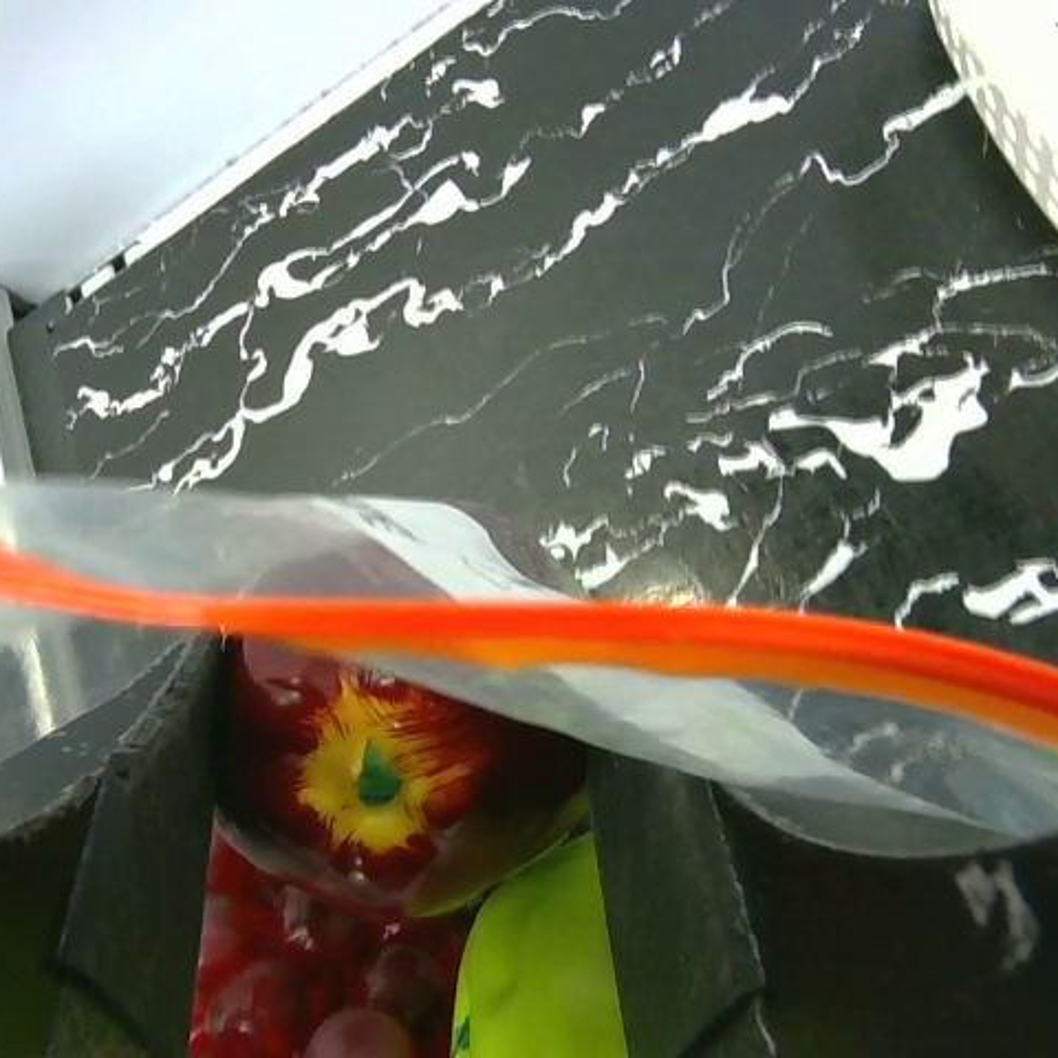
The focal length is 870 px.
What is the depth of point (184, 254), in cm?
38.8
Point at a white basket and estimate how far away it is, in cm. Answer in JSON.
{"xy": [1056, 126], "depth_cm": 17.5}
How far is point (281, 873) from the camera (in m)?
0.13
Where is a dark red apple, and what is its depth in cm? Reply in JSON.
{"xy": [384, 794], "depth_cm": 11.9}
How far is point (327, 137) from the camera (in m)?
0.37
